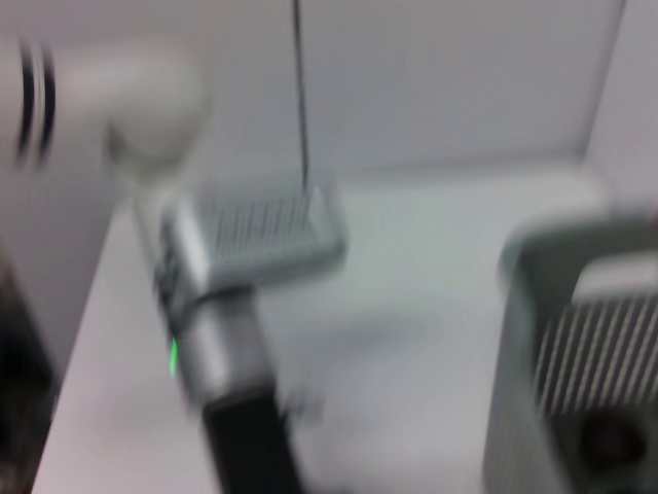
How do pixel (x=268, y=316) and pixel (x=61, y=286) compare, which is closer to the camera? Tell me briefly.
=> Should be pixel (x=268, y=316).
Distance, pixel (x=268, y=316) to pixel (x=61, y=286)? [centimeters] Tell me briefly.
=> Looks like 36.3 centimeters.
need distance pixel (x=86, y=193) to pixel (x=271, y=65)
[centimeters] Tell me briefly.
=> Just about 27.7 centimeters.
Which one is farther, camera-wise: pixel (x=260, y=50) or pixel (x=539, y=141)? Answer in a sentence.
=> It's pixel (x=539, y=141).
From the camera, how far is pixel (x=271, y=65)? [centimeters] Answer in a sentence.
=> It's 66.5 centimeters away.
Is it more than 30 centimeters from the camera to pixel (x=86, y=193)? (yes/no)
=> yes
